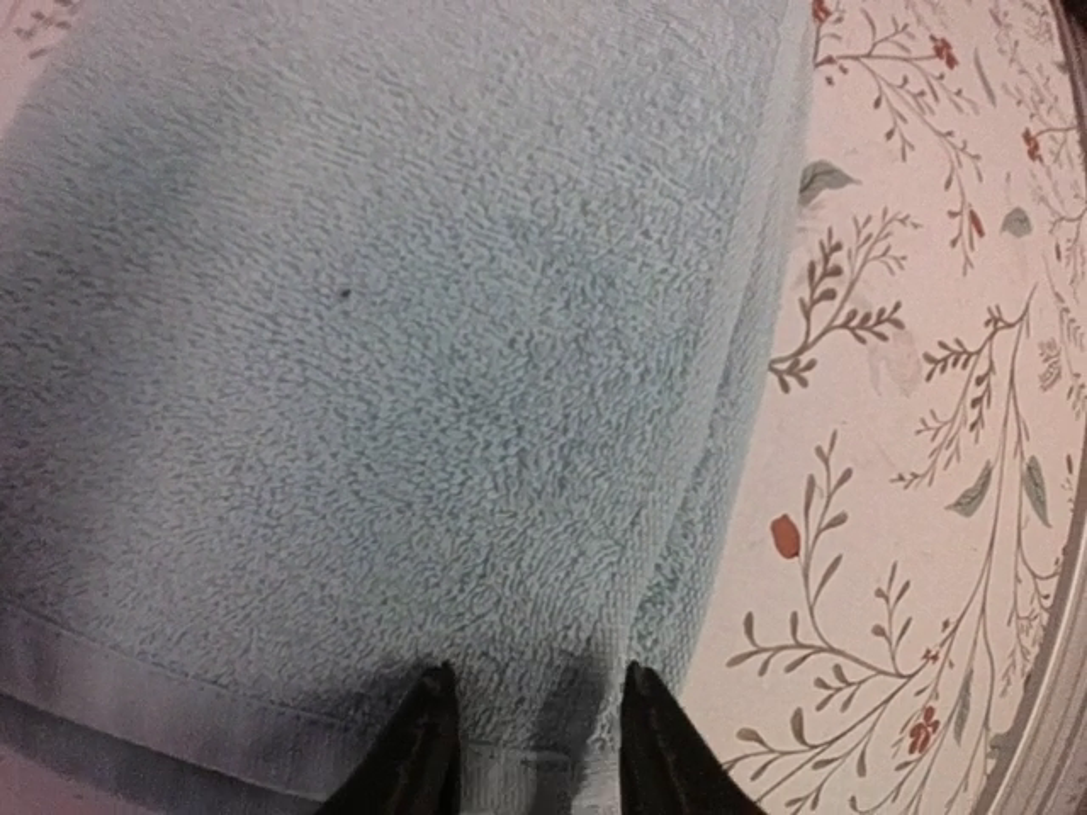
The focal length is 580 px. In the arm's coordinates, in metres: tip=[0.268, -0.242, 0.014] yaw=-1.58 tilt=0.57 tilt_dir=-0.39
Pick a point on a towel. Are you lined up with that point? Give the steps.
Towel: pixel (391, 289)
Going straight down, the gripper lands at: (539, 690)
Gap right in the image ≈ -0.026 m
Gap up in the image ≈ 0.069 m
Image right, in the arm's axes = (cos(yaw), sin(yaw)) = (cos(-1.58), sin(-1.58)) = (-0.009, -1.000)
Image up, in the arm's axes = (-sin(yaw), cos(yaw)) = (1.000, -0.009)
Move = gap right × image right + gap up × image up = -0.026 × (-0.009, -1.000) + 0.069 × (1.000, -0.009) = (0.069, 0.025) m
Target = tip + move = (0.268, -0.242) + (0.069, 0.025) = (0.337, -0.217) m
Length of the move = √(0.069² + 0.025²) = 0.073 m
Lined up (within 0.02 m)? 0.073 ≥ 0.02, so no
